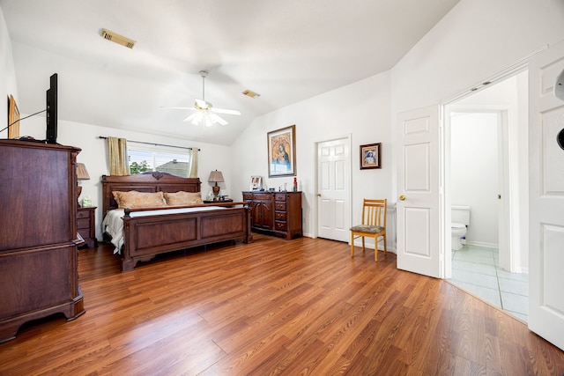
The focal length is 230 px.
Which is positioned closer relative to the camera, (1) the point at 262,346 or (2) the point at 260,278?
(1) the point at 262,346

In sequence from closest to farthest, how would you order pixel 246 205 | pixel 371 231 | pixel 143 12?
pixel 143 12 → pixel 371 231 → pixel 246 205

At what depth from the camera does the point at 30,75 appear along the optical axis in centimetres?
341

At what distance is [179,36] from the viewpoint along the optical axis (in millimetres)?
2822

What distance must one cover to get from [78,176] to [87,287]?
8.86ft

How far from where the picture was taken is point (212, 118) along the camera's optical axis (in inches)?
147

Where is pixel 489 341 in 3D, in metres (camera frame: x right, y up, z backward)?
(1.43, -1.06, -1.56)

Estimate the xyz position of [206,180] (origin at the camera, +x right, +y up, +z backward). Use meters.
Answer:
(-2.13, 0.20, -6.37)

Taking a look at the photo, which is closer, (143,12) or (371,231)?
(143,12)

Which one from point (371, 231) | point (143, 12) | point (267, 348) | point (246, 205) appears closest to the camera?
point (267, 348)

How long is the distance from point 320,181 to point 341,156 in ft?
2.27

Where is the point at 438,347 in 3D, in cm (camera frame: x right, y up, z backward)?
(104, -106, -150)

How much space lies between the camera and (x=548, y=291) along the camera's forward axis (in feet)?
5.10

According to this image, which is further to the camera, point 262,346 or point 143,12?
point 143,12

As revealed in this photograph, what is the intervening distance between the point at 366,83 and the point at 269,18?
6.94 feet

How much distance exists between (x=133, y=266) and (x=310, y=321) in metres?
2.51

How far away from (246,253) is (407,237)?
239cm

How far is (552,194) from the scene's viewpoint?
1530mm

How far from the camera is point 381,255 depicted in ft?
11.5

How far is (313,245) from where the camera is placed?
418cm

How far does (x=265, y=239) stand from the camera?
4.73 metres

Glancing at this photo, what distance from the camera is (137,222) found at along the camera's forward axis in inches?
121

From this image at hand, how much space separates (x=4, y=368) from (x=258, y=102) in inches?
196
